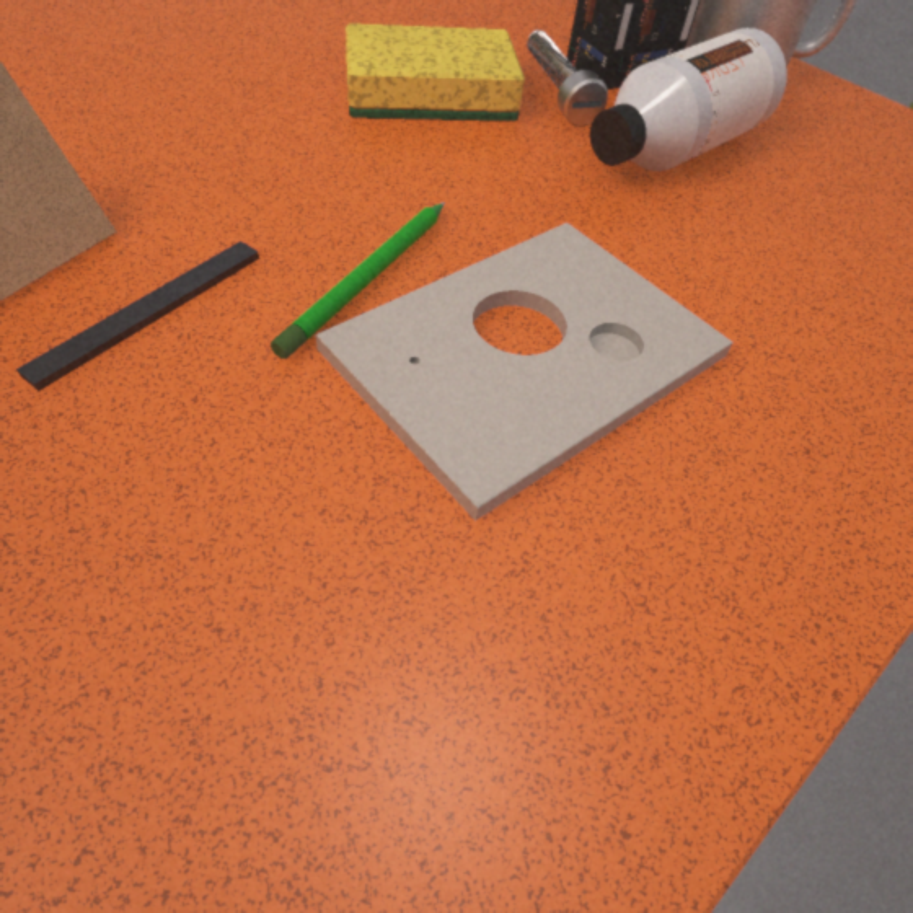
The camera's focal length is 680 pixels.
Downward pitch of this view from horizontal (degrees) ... 53
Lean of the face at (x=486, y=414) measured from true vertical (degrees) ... 90
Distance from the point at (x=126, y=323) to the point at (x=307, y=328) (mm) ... 80
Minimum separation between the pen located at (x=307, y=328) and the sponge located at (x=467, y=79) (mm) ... 100
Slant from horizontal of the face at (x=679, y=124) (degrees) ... 72
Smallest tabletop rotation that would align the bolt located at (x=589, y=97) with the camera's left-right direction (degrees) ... 74
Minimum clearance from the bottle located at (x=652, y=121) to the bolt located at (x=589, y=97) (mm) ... 19
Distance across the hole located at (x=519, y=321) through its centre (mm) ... 44
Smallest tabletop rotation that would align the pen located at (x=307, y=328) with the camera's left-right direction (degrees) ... 60
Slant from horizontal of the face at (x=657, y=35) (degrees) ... 90
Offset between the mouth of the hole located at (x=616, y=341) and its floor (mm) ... 7
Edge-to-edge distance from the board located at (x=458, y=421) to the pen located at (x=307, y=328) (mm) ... 5
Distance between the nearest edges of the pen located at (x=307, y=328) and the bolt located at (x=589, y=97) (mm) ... 128
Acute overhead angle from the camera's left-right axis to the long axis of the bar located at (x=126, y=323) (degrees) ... 53
